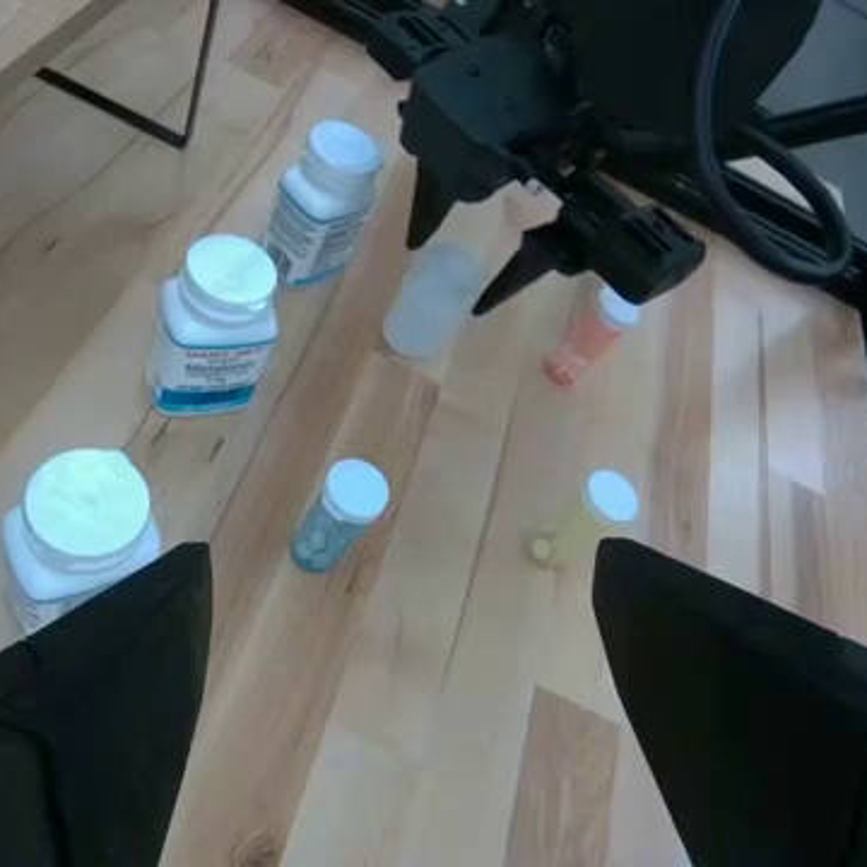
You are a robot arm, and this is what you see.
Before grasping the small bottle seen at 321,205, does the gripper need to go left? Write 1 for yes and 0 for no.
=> 1
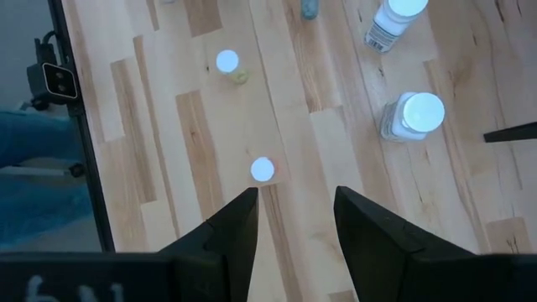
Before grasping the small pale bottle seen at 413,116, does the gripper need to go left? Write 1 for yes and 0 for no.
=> 0
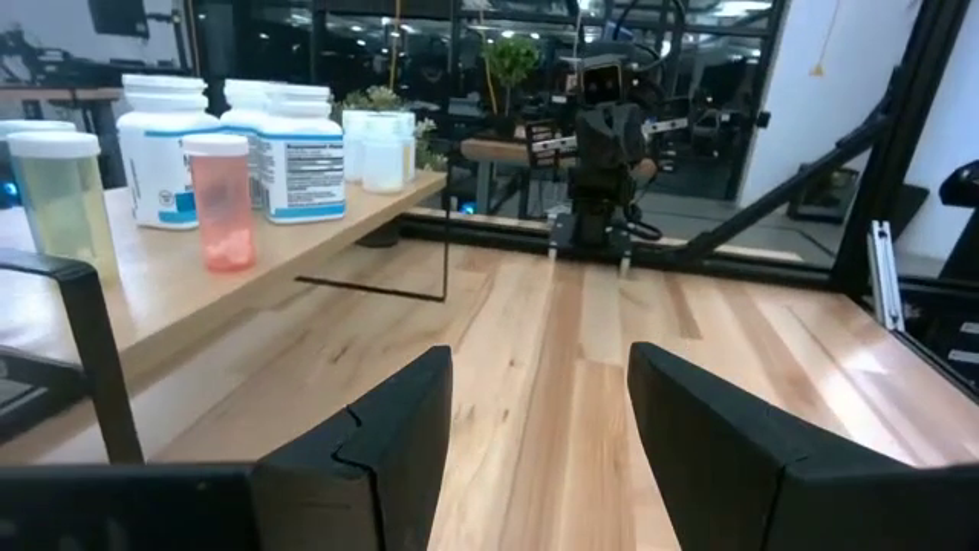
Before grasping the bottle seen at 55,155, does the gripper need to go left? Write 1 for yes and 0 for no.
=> 1
